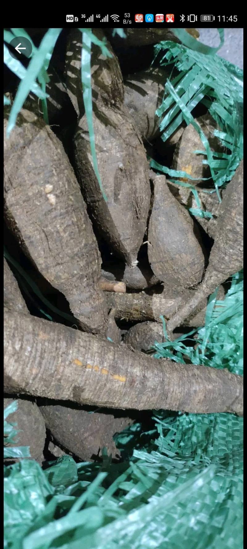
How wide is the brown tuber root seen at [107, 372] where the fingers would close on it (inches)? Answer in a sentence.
It measures about 2.6 inches.
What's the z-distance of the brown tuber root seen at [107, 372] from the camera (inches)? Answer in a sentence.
The brown tuber root seen at [107, 372] sits about 17.6 inches away.
